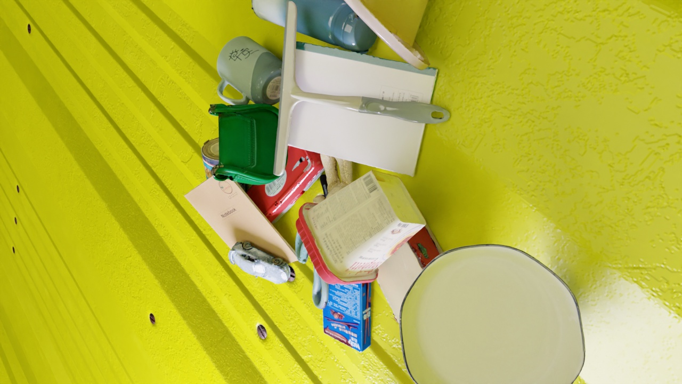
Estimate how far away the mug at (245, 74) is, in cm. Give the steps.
Opposite edges: (244, 36), (244, 104)
Real size ≈ 11.4 cm
Apparent size = 104 - 36 = 68 px
Focal length ≈ 490 px
Depth = focal length · real size / apparent size = 490 · 11.4 / 68 = 82.1 cm
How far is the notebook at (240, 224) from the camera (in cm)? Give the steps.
Opposite edges: (212, 176), (286, 261)
Real size ≈ 20.5 cm
Apparent size = √((286 - 212)² + (261 - 176)²) = 113 px
Depth = focal length · real size / apparent size = 490 · 20.5 / 113 = 88.9 cm
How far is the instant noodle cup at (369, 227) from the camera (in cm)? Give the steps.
Opposite edges: (308, 256), (414, 201)
Real size ≈ 15.0 cm
Apparent size = √((414 - 308)² + (256 - 201)²) = 119 px
Depth = focal length · real size / apparent size = 490 · 15.0 / 119 = 61.8 cm
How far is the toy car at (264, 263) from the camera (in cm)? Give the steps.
Opposite edges: (230, 249), (291, 280)
Real size ≈ 12.5 cm
Apparent size = √((291 - 230)² + (280 - 249)²) = 68 px
Depth = focal length · real size / apparent size = 490 · 12.5 / 68 = 90.1 cm
